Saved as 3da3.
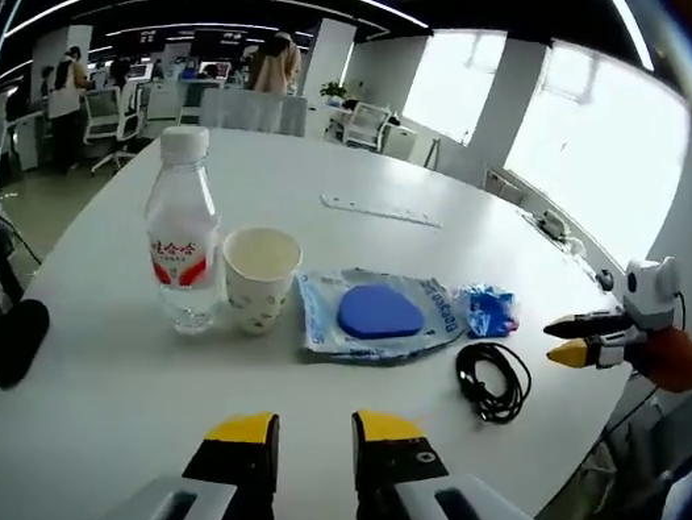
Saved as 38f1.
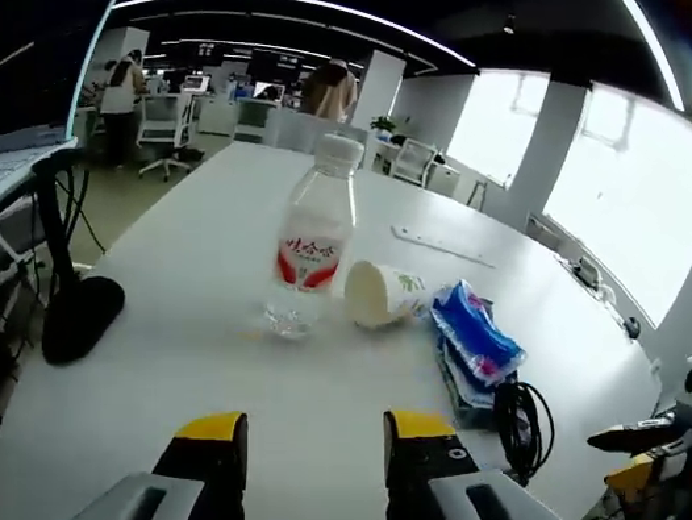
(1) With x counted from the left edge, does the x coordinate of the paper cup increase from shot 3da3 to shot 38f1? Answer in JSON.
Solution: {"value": "yes"}
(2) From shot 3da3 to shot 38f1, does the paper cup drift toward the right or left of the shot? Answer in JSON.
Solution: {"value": "right"}
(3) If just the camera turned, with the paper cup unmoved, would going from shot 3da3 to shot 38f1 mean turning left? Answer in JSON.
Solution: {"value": "yes"}
